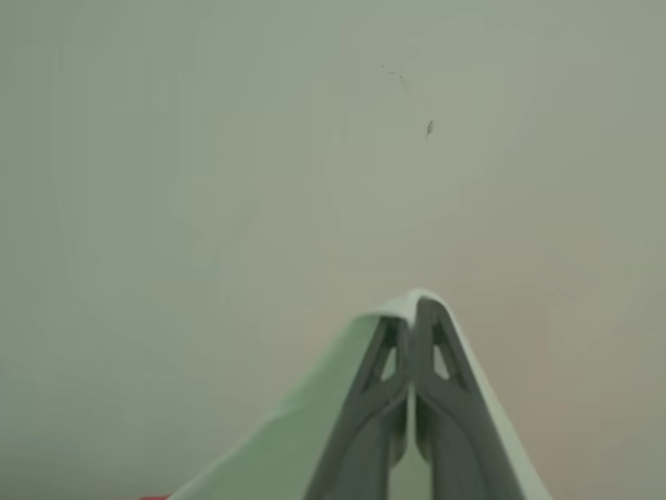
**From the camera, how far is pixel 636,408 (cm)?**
39.9 centimeters.

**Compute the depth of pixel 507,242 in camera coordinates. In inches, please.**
13.7 inches.

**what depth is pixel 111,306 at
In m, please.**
0.320 meters.

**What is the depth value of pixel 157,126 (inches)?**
12.2 inches.

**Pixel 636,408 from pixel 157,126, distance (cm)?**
44.1 centimeters.

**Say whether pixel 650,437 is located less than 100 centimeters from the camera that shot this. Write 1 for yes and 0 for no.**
1

